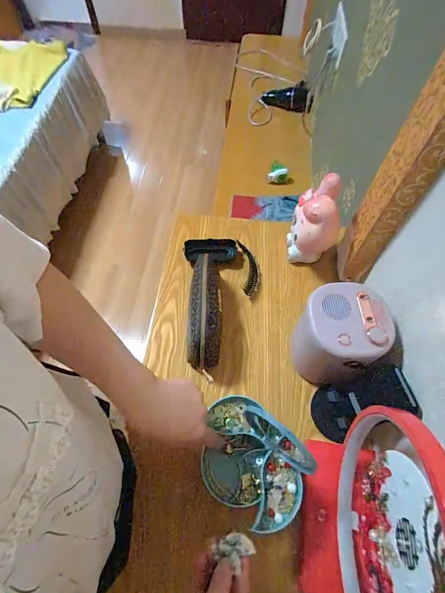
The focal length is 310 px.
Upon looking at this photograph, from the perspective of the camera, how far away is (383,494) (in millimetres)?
350

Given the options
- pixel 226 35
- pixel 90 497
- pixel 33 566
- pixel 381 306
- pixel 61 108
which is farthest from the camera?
pixel 226 35

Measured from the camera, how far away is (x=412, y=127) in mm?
406

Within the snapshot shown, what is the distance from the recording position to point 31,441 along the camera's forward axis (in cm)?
21.2

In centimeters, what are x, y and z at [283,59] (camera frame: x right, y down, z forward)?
(29.7, -115.5, 151.4)

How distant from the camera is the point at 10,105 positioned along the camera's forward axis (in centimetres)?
142.6

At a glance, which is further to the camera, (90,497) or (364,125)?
(364,125)

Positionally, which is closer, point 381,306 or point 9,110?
point 381,306

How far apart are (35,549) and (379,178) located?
60.3cm

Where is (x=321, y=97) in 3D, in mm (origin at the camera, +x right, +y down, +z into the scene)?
(407, -818, 1280)

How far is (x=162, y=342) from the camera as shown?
58.3 centimetres

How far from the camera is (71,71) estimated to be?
5.556 ft

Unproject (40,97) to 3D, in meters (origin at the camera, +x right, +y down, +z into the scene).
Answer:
(-0.840, -0.920, 1.436)

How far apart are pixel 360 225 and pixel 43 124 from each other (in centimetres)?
156.0

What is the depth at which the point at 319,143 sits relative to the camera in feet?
5.003

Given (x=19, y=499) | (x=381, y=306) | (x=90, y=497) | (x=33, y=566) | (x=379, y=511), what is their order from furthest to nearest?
(x=381, y=306)
(x=379, y=511)
(x=90, y=497)
(x=33, y=566)
(x=19, y=499)

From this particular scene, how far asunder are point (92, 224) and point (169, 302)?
1286mm

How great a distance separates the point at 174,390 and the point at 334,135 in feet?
4.936

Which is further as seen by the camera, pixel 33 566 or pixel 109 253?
pixel 109 253

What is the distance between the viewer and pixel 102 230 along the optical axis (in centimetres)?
168.4

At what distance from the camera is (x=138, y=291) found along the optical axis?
67.05 inches

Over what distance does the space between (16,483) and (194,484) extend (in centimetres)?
28.1

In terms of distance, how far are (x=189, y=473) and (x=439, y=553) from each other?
0.954 feet
